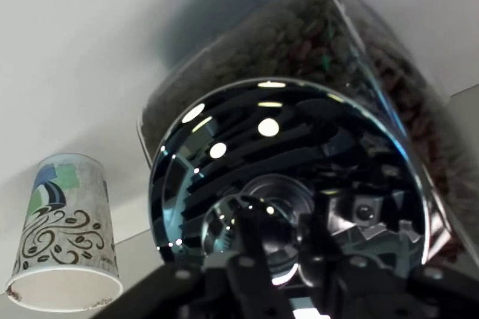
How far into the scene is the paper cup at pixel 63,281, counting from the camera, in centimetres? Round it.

About 37cm.

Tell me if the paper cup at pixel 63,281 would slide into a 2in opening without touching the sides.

No.

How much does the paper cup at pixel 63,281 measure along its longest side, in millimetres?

It comes to about 131mm.

